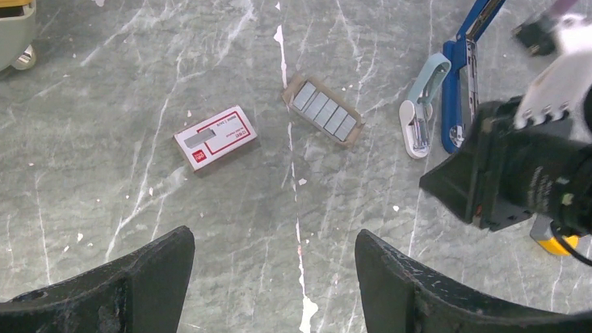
Query: I'm aiming for the red-and-white box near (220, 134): left or right from here?
Result: Left.
Query: How much approach distance remains between the fingertips and the red-and-white box (inches)?
Result: Roughly 6.5 inches.
